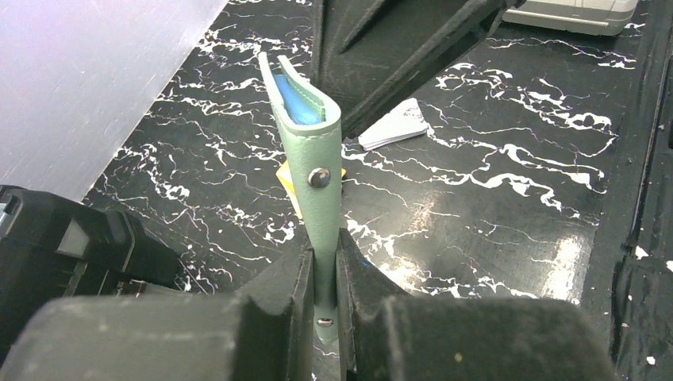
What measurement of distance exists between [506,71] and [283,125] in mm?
465

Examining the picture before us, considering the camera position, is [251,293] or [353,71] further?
[353,71]

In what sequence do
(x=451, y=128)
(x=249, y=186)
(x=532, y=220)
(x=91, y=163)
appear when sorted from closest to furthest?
(x=532, y=220)
(x=451, y=128)
(x=249, y=186)
(x=91, y=163)

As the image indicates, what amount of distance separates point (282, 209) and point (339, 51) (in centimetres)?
35.3

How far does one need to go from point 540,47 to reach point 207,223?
20.38 inches

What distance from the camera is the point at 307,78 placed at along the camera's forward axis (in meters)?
0.553

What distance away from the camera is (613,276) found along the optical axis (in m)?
0.328

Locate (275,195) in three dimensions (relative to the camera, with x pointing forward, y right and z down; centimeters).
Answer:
(47.2, -7.5, 0.3)

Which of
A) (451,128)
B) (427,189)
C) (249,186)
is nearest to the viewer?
(427,189)

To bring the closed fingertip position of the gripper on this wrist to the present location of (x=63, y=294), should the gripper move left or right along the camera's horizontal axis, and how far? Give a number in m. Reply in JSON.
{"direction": "left", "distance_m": 0.243}

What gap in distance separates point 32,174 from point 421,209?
566mm

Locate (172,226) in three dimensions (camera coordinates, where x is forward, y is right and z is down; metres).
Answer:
(0.498, -0.230, 0.048)

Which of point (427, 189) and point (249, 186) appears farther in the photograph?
point (249, 186)

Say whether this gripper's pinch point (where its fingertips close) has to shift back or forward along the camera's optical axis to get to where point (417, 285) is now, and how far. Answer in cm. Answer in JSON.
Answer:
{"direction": "forward", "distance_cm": 22.1}

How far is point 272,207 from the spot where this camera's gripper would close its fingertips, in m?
0.325

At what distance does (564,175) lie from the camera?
37.8 cm

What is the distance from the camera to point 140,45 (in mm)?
589

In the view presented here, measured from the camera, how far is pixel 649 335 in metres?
0.302

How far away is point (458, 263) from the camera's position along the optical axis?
37.0 cm

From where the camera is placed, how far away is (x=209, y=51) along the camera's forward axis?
0.659 m

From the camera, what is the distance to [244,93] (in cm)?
58.0

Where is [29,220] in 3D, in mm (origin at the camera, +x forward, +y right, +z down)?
(293, -260, 23)

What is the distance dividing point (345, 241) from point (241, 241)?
36.0 centimetres

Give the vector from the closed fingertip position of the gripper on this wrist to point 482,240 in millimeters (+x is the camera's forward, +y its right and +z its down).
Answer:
(224, 168, 33)

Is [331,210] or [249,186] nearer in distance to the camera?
[331,210]

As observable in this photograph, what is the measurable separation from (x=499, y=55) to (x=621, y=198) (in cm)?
24.0

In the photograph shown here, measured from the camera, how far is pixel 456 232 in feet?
1.260
